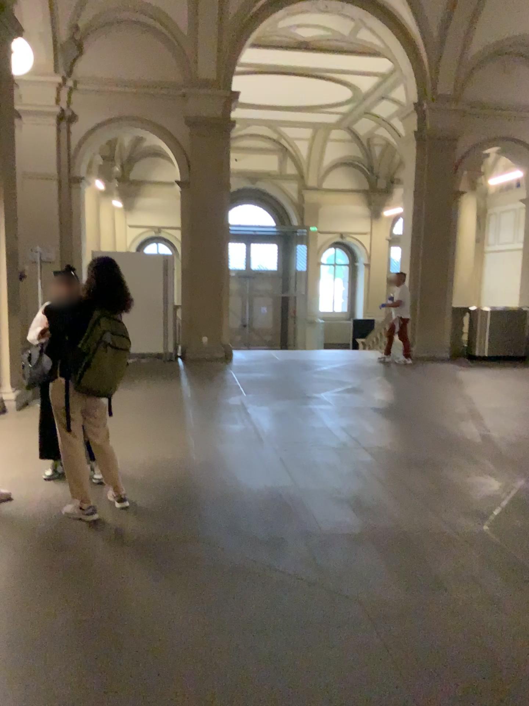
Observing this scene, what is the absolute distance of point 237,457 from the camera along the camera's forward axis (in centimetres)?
492

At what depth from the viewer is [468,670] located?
7.54 feet

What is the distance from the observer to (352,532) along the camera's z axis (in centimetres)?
354

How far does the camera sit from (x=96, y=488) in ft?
13.3

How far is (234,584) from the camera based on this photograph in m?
2.90

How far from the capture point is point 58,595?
2773 mm

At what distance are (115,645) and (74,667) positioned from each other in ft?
0.62

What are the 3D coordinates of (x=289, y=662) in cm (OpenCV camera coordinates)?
(9, 123, 233)

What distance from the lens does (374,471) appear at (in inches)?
183

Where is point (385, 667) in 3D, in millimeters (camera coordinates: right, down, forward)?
(474, 1248, 2311)

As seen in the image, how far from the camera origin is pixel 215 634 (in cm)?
249

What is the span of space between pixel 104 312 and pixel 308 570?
1.85 metres

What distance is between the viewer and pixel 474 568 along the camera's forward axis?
3.13 metres

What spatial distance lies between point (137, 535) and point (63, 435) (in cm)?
75

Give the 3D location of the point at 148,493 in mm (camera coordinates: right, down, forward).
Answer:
(-815, 994, 4082)

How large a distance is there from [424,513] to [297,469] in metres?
1.15
